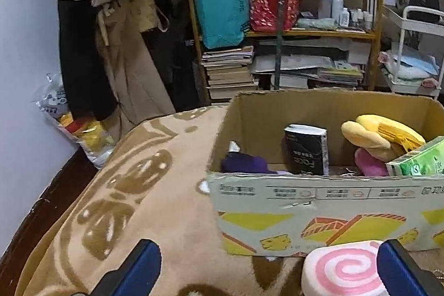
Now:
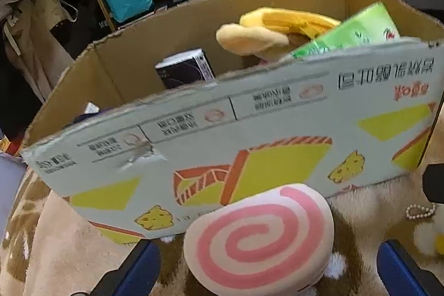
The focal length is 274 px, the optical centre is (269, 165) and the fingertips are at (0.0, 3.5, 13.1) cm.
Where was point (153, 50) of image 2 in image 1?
[284, 115]
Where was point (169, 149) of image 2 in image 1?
[321, 204]
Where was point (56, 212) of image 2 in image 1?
[158, 212]
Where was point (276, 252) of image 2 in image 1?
[364, 277]
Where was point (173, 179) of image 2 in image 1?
[310, 221]
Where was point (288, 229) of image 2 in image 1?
[372, 266]
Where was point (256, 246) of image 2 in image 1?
[353, 272]
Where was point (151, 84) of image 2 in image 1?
[270, 136]
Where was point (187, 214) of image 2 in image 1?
[299, 245]
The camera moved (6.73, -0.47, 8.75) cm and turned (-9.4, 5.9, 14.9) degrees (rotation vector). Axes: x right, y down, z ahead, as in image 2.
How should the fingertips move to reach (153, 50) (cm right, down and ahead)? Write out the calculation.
Same point in image 1: (284, 115)
Lens distortion: too large to triangulate
Depth ≈ 21.2 cm
Right of the camera ≈ -10.3 cm
Down from the camera ≈ -10.2 cm
Offset = (right, down, depth) - fingertips = (-10.3, -10.2, 21.2) - (0.0, 3.5, 13.1) = (-10.3, -13.7, 8.1) cm
Would closing now pinch that exact spot? no
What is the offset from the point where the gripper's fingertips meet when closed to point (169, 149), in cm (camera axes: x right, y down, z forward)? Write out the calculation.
Same point in image 1: (321, 204)
Lens distortion: small
With the camera's turn undone = (321, 204) rotated by (9.4, -5.9, -14.9) degrees = (295, 148)
Parallax in x = 295 - 169 = 126 px
Pixels from centre = 295 - 269 = 26 px
Depth = (focal length * move right - pixels from centre * move ahead) / parallax = (274 * 6.73 - 26 * 8.75) / 126 = (1844.02 - 227.5) / 126 = 1616.52 / 126 = 12.8 cm
Right of the camera ≈ -4.9 cm
Down from the camera ≈ -0.8 cm
Offset = (right, down, depth) - fingertips = (-4.9, -0.8, 12.8) - (0.0, 3.5, 13.1) = (-4.9, -4.3, -0.3) cm
Would closing now pinch that exact spot? no
